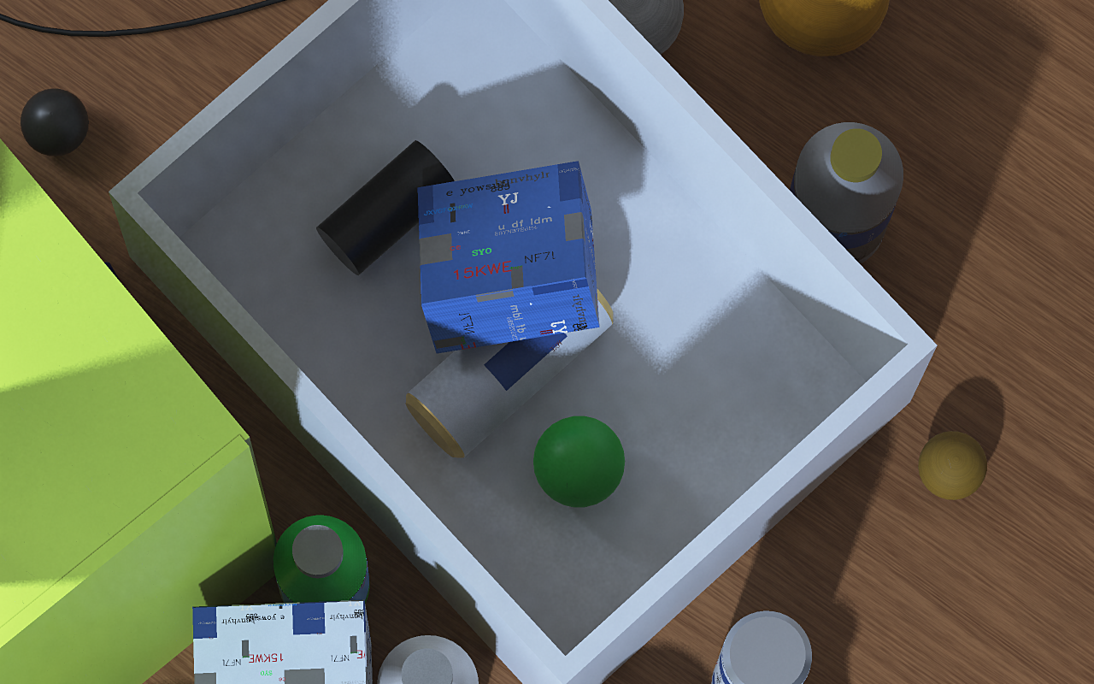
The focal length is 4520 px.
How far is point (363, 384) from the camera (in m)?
2.835
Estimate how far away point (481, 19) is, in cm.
288.6
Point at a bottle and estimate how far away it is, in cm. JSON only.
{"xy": [850, 184], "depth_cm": 271.6}
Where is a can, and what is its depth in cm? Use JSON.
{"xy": [492, 384], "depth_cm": 278.3}
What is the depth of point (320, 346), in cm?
284.0
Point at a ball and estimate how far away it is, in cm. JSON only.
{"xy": [952, 465], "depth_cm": 279.0}
